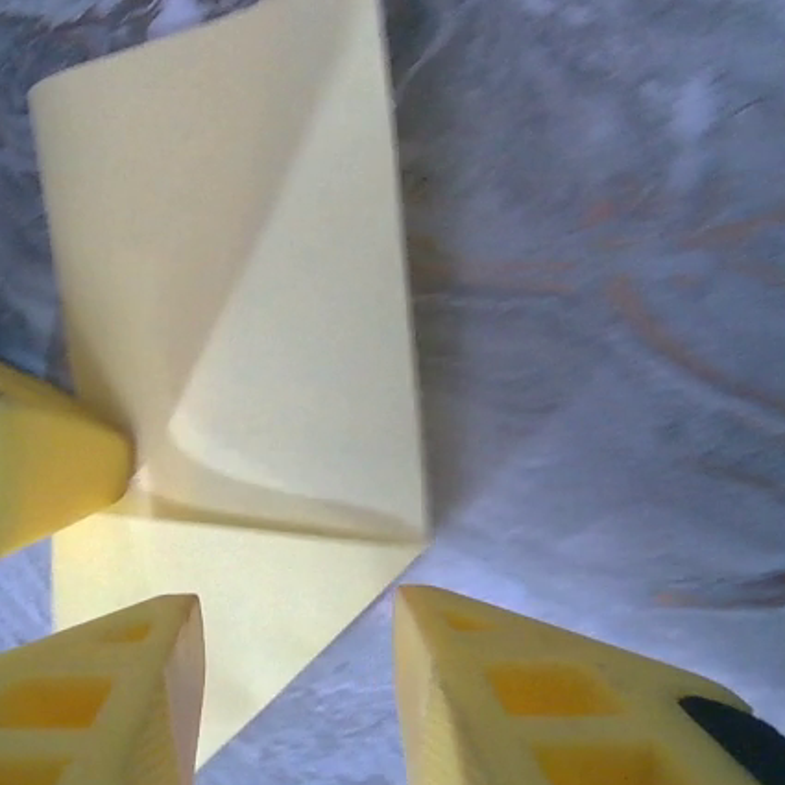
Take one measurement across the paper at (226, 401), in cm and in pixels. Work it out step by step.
Physical span ≈ 14.6 cm
Edges: (194, 31), (254, 713)
Span in the image = sqrt((254 - 194)^2 + (713 - 31)^2) = 685 px
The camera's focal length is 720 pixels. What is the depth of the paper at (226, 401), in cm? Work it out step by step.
Distance = focal length * physical span / span in the image = 720 * 14.6 / 685 = 15.3 cm
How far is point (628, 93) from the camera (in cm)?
11.0
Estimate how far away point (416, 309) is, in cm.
13.2
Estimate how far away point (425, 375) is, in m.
0.132
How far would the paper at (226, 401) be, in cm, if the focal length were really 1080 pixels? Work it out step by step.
Distance = focal length * physical span / span in the image = 1080 * 14.6 / 685 = 23.0 cm
